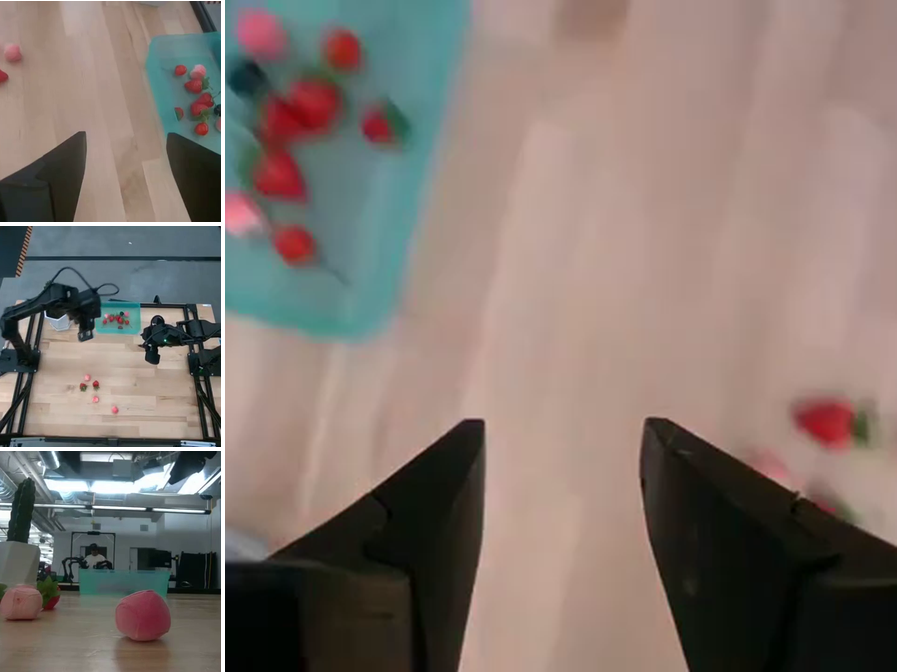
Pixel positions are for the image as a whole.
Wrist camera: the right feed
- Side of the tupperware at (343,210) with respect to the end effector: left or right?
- left
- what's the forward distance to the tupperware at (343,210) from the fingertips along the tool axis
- 12.2 inches
